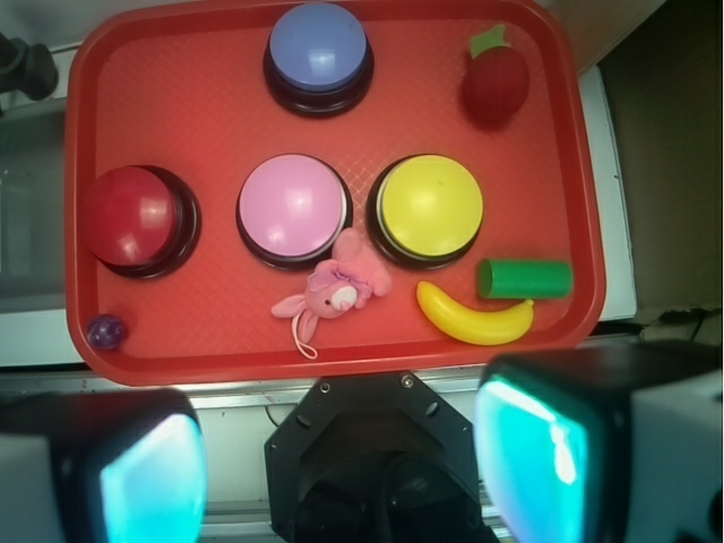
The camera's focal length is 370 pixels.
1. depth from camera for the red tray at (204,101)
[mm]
291 mm
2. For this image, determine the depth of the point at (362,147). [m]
0.292 m
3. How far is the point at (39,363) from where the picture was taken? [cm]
28.4 cm
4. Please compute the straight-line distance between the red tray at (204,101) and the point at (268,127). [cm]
5.7 cm
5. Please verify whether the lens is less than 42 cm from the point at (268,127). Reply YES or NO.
YES
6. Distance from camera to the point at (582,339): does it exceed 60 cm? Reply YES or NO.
NO
